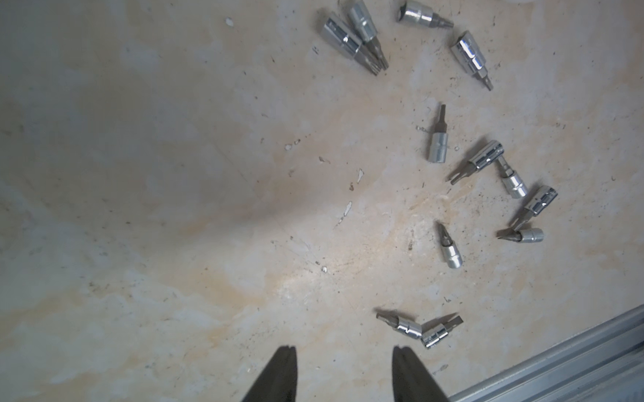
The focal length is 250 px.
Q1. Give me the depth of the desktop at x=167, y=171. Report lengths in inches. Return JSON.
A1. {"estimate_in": 5.7}

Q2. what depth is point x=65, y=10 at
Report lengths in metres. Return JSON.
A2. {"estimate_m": 0.124}

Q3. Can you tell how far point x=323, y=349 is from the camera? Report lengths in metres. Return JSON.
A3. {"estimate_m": 0.183}

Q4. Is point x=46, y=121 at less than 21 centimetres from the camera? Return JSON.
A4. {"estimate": true}

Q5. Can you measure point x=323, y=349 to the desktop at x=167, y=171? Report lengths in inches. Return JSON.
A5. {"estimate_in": 6.1}

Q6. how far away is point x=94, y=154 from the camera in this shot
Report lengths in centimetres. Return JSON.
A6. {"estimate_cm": 13.8}

